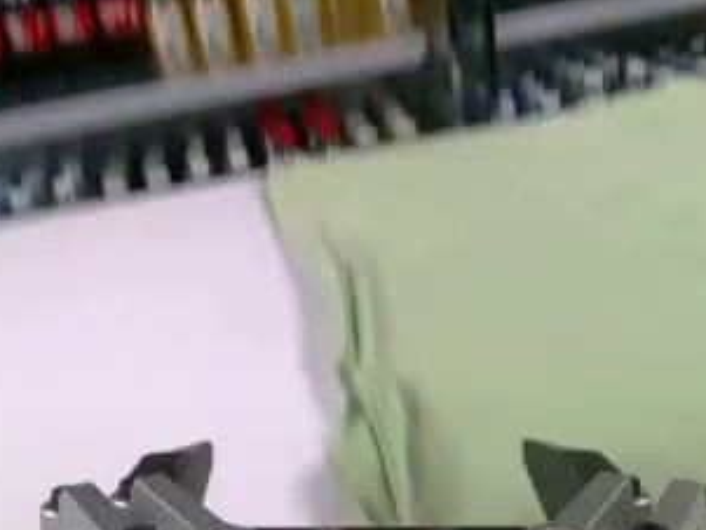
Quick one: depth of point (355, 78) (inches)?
59.1

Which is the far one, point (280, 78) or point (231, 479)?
point (280, 78)

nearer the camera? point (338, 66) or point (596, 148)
point (596, 148)

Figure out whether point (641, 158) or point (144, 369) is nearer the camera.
point (144, 369)

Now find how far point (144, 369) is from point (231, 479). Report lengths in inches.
3.9

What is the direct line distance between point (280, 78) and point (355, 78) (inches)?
10.8

